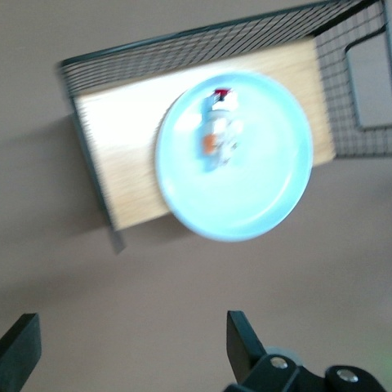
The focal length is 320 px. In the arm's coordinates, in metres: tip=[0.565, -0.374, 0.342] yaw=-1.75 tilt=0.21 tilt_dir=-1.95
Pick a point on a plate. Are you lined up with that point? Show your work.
Plate: pixel (263, 184)
Going straight down, the gripper lands at: (103, 211)
Error right in the image ≈ 0.184 m
Error up in the image ≈ 0.048 m
Image right, in the arm's axes = (cos(yaw), sin(yaw)) = (cos(-1.75), sin(-1.75)) = (-0.178, -0.984)
Image up, in the arm's axes = (-sin(yaw), cos(yaw)) = (0.984, -0.178)
Move = error right × image right + error up × image up = 0.184 × (-0.178, -0.984) + 0.048 × (0.984, -0.178) = (0.014, -0.190) m
New position = tip + move = (0.565, -0.374) + (0.014, -0.190) = (0.579, -0.564) m
Distance to move = √(0.014² + (-0.190)²) = 0.191 m
Lined up (within 0.02 m)? 0.191 ≥ 0.02, so no
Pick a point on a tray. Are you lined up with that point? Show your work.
Tray: pixel (124, 138)
Going straight down, the gripper lands at: (103, 211)
Error right in the image ≈ 0.020 m
Error up in the image ≈ 0.105 m
Image right, in the arm's axes = (cos(yaw), sin(yaw)) = (cos(-1.75), sin(-1.75)) = (-0.178, -0.984)
Image up, in the arm's axes = (-sin(yaw), cos(yaw)) = (0.984, -0.178)
Move = error right × image right + error up × image up = 0.020 × (-0.178, -0.984) + 0.105 × (0.984, -0.178) = (0.100, -0.038) m
New position = tip + move = (0.565, -0.374) + (0.100, -0.038) = (0.665, -0.412) m
Distance to move = √(0.100² + (-0.038)²) = 0.107 m
Lined up (within 0.02 m)? 0.107 ≥ 0.02, so no
